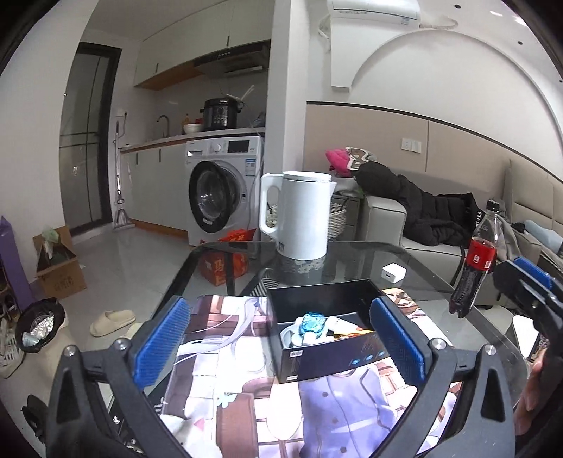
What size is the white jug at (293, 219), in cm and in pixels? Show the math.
Physical size ~ 22.9 cm
Opposite edges: (289, 257), (299, 171)
Size in pixels = sqrt((299 - 289)**2 + (257 - 171)**2) = 87 px
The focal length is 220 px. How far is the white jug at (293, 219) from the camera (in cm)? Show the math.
Depth = focal length * physical size / size in pixels = 220 * 22.9 / 87 = 57.9 cm
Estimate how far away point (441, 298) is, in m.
0.387
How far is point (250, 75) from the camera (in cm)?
164.2
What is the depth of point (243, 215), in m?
1.408
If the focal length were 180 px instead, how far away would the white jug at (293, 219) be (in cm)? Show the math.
Depth = focal length * physical size / size in pixels = 180 * 22.9 / 87 = 47.4 cm
